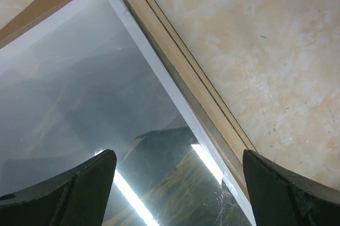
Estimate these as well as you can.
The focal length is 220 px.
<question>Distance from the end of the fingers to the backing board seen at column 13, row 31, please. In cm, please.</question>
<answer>The gap is 21.8 centimetres.</answer>
